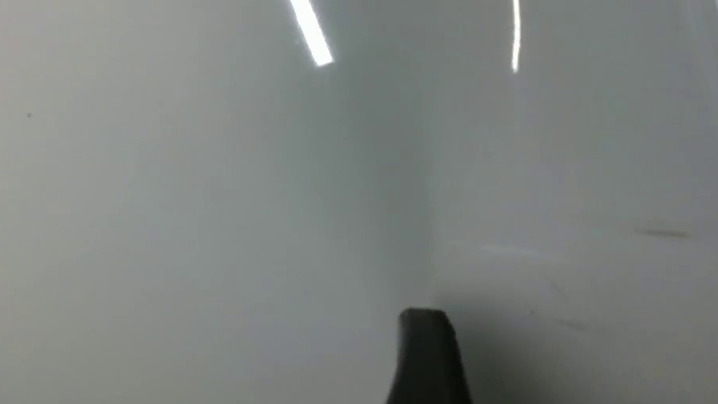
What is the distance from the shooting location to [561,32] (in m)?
0.11

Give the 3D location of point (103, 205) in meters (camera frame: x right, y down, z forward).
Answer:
(-0.052, 0.001, 0.143)

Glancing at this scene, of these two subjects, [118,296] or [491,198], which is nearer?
[491,198]

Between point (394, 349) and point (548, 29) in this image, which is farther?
point (394, 349)

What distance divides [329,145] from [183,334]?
0.05 metres

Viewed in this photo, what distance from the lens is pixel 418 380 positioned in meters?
0.10

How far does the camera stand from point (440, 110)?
120mm

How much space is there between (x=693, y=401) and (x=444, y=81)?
0.216ft

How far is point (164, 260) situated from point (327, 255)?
35mm

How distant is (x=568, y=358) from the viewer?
0.409ft

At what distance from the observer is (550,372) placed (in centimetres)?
12.6

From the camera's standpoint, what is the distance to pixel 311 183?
129mm

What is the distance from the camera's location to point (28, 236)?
0.15m

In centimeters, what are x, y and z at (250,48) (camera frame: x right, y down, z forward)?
(-1.9, -2.7, 12.6)

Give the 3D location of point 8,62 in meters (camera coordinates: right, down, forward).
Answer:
(-0.071, -0.028, 0.141)

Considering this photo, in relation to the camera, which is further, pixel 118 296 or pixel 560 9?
pixel 118 296

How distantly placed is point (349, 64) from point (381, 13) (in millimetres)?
10

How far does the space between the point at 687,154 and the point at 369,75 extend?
5.1 centimetres

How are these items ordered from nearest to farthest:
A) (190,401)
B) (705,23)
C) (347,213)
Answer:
(705,23), (347,213), (190,401)

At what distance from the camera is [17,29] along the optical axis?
0.455 feet

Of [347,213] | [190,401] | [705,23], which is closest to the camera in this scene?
[705,23]

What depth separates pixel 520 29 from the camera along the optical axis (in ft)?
0.37

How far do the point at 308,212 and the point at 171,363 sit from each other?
0.05 metres
